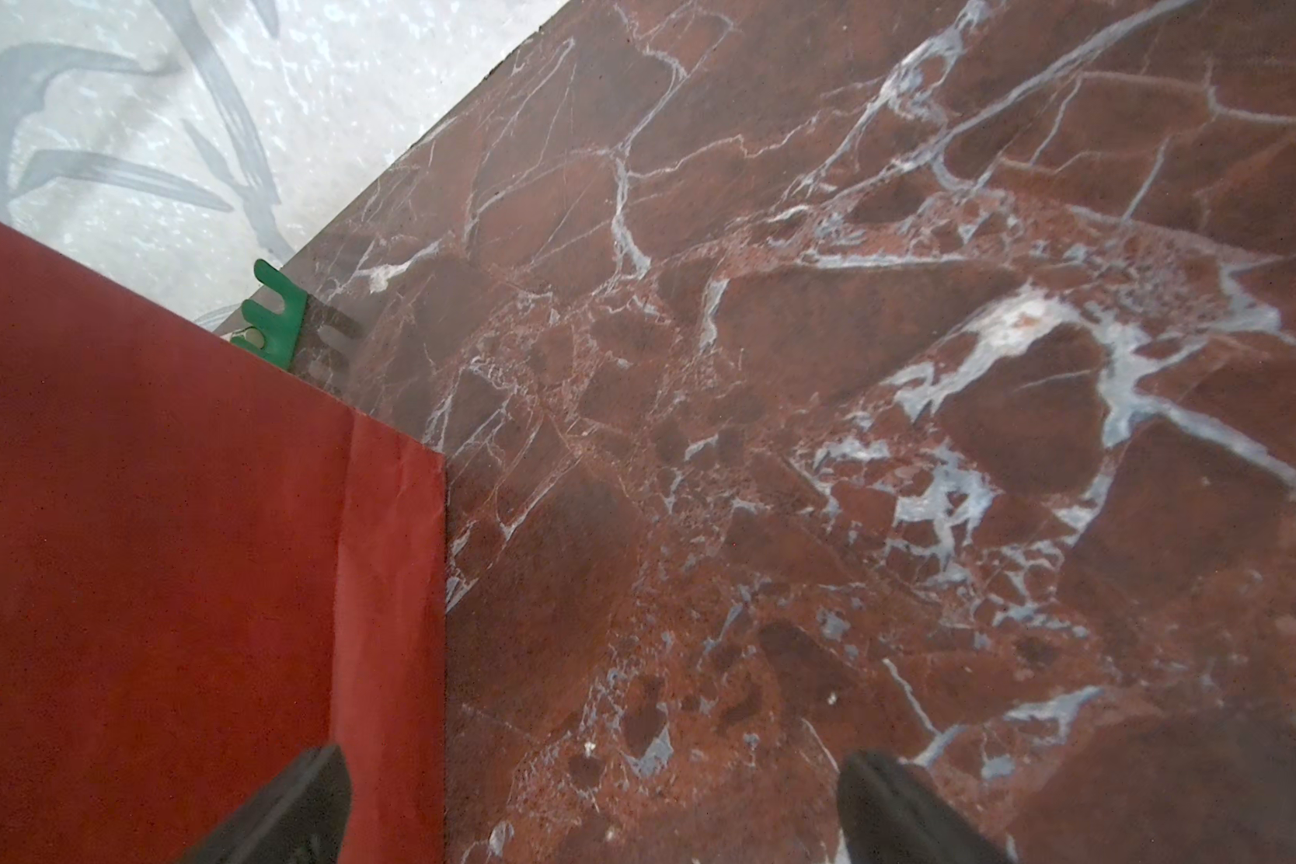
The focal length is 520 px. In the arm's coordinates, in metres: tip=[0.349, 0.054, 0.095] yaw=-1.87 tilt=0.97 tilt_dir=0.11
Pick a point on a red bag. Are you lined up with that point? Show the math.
Red bag: pixel (151, 541)
Going straight down, the gripper lands at: (733, 740)
Offset right in the image ≈ -0.123 m
Offset up in the image ≈ 0.048 m
Image right, in the arm's axes = (cos(yaw), sin(yaw)) = (cos(-1.87), sin(-1.87)) = (-0.295, -0.956)
Image up, in the arm's axes = (-sin(yaw), cos(yaw)) = (0.956, -0.295)
Move = offset right × image right + offset up × image up = -0.123 × (-0.295, -0.956) + 0.048 × (0.956, -0.295) = (0.082, 0.103) m
Goal = tip + move = (0.349, 0.054) + (0.082, 0.103) = (0.431, 0.157) m
Length of the move = √(0.082² + 0.103²) = 0.132 m
Lined up (within 0.02 m)? 0.132 ≥ 0.02, so no
